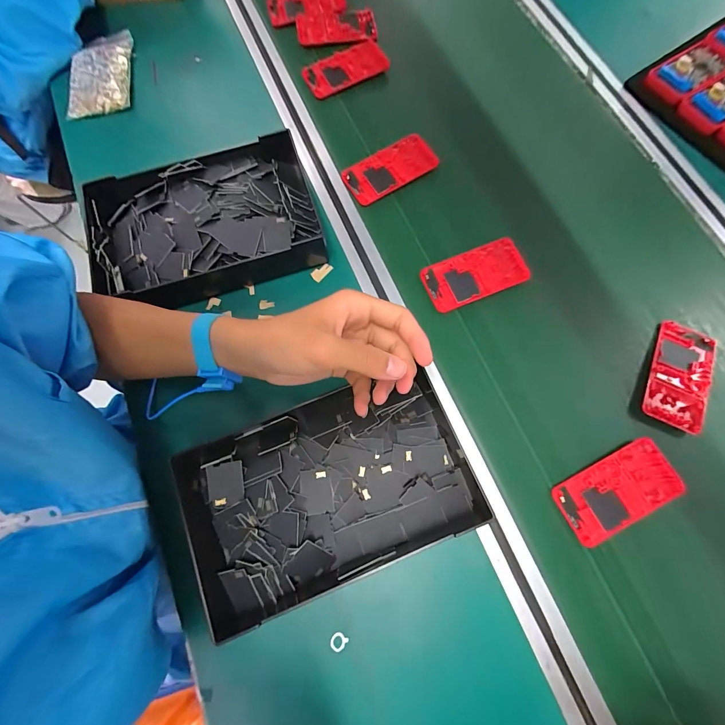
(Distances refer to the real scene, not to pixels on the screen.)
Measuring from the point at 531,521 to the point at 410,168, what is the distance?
0.45 meters

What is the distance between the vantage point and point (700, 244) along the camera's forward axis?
0.44 m

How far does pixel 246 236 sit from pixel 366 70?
13.95 inches

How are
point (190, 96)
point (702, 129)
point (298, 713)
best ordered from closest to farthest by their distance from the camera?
point (298, 713) → point (702, 129) → point (190, 96)

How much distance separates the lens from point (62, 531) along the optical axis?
0.24 m

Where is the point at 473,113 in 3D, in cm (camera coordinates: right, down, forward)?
(18.3, -41.1, 55.2)

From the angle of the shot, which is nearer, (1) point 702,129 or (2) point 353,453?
(2) point 353,453

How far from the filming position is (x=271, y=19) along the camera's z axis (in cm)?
55.7

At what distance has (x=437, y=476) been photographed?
330mm

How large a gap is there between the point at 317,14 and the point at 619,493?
78.8 centimetres

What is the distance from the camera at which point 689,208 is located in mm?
450

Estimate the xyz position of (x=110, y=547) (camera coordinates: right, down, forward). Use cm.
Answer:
(-19.7, 14.5, 26.1)

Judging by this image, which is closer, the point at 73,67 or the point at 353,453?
the point at 353,453

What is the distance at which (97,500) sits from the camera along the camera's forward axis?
0.27m

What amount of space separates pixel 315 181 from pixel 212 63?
0.36 m

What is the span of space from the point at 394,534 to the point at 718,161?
688 millimetres

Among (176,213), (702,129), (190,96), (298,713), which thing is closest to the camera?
(298,713)

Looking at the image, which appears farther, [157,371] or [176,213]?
[176,213]

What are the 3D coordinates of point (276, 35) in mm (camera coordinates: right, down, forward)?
(-140, -532, 544)

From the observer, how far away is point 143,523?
29.3cm

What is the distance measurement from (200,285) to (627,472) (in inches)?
20.74

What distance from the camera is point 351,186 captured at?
44.4 cm

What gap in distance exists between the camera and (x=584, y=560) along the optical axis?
328 mm
